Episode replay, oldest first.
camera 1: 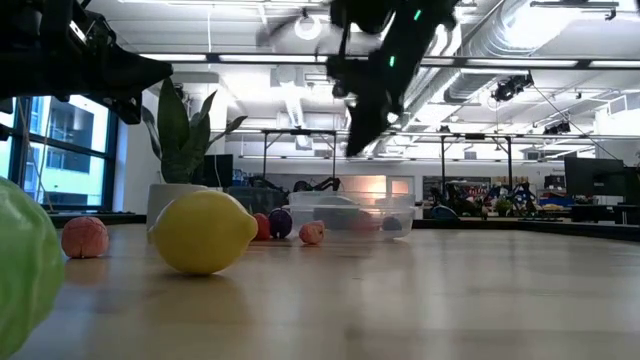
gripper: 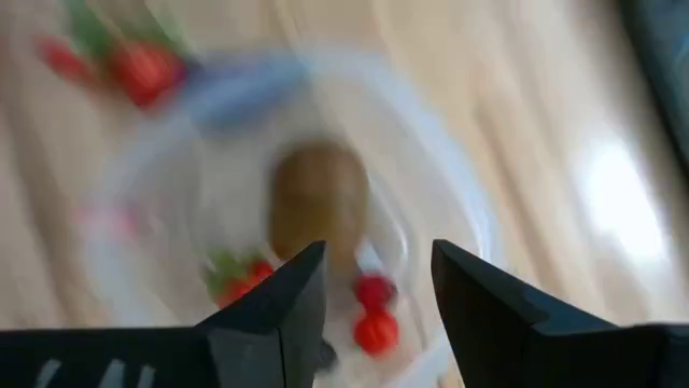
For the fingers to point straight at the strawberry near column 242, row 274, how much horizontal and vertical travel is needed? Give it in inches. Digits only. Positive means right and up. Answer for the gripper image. (-2.8, -2.1)
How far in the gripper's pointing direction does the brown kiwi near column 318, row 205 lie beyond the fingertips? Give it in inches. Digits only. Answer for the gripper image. 2.9
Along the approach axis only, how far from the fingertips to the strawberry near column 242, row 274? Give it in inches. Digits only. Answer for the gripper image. 2.8
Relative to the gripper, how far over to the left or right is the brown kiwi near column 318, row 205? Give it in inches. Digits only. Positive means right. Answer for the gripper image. -1.1
